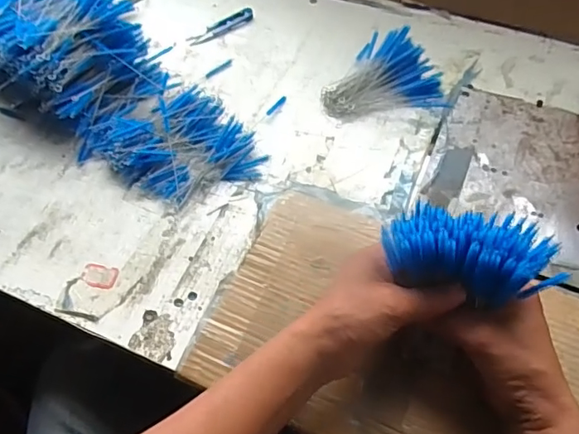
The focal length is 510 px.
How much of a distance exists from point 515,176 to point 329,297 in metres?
0.287

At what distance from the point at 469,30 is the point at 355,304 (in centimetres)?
51.5

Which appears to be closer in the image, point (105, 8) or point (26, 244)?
point (26, 244)

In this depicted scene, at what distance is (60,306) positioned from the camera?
1.583 ft

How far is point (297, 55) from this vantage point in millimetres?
698

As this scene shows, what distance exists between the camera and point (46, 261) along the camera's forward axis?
1.686ft

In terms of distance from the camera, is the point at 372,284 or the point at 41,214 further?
the point at 41,214

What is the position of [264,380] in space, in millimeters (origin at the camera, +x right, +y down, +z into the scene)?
(-17, 114, 351)

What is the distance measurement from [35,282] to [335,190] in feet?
1.065

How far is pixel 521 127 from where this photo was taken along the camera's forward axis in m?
0.591

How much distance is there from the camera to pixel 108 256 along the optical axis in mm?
517

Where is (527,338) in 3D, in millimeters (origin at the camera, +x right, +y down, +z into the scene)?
(174, 89, 377)

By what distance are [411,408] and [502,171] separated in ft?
0.909

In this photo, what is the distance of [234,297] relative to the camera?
0.483 m

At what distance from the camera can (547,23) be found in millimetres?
697

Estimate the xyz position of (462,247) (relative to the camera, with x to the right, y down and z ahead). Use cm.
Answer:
(12.4, 2.2, 36.8)

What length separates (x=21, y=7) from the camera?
61.3 centimetres

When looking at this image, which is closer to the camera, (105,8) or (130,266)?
(130,266)

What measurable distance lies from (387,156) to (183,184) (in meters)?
0.234

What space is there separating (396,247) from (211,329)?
0.192m

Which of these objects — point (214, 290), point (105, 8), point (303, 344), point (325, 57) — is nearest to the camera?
point (303, 344)

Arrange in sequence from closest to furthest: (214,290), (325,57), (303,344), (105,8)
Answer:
(303,344) → (214,290) → (105,8) → (325,57)

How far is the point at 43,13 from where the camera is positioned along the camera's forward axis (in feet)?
1.964
